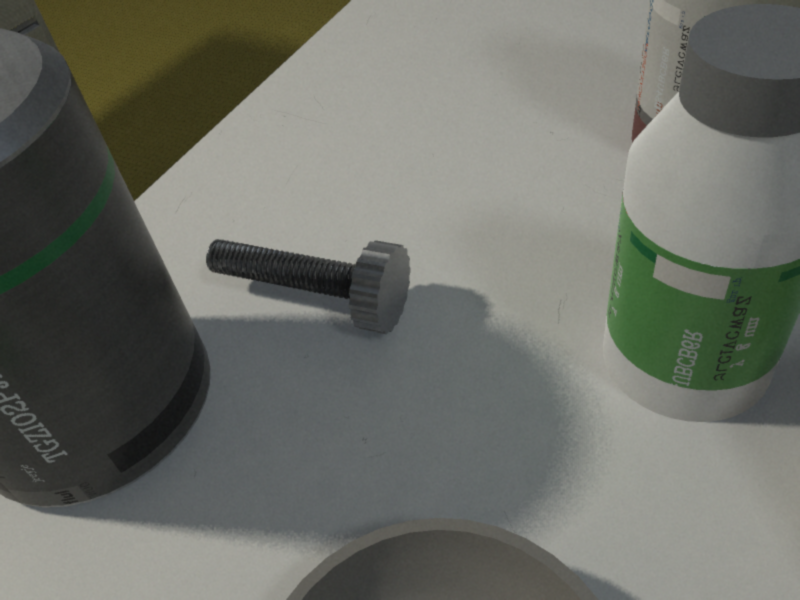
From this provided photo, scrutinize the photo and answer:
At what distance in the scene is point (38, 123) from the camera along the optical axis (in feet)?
0.49

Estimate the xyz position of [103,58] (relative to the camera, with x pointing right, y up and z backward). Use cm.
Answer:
(-76.8, 62.5, -191.7)

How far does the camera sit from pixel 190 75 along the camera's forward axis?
1802 millimetres

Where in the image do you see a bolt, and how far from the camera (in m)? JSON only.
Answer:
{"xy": [367, 284], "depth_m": 0.223}

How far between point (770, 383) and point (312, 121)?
0.706 feet

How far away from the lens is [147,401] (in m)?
0.20

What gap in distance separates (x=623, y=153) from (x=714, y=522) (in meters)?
0.15

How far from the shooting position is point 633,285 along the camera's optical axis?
186 mm

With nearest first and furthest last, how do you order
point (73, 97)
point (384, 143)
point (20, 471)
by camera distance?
point (73, 97), point (20, 471), point (384, 143)

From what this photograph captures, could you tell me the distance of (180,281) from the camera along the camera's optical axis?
10.63 inches

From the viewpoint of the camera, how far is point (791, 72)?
140 millimetres

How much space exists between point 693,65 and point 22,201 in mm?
138

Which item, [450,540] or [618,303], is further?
[618,303]

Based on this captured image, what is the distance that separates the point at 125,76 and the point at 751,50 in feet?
6.29

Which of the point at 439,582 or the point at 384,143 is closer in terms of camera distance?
the point at 439,582

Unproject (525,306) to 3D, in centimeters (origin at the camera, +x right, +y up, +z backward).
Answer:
(4.1, -0.2, -24.2)

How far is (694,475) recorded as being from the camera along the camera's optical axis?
0.20m

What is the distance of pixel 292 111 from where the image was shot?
1.114ft
